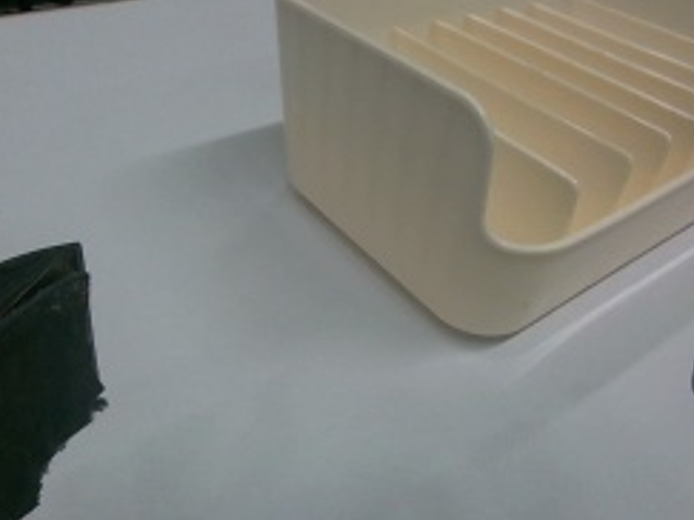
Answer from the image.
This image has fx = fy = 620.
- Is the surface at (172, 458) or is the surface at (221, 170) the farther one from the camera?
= surface at (221, 170)
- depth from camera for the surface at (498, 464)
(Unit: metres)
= 0.190
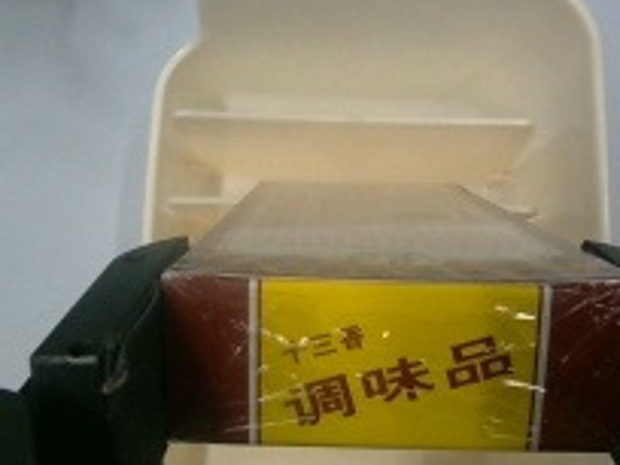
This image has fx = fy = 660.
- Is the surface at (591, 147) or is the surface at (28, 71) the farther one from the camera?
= surface at (28, 71)
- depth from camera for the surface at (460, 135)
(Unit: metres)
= 0.226
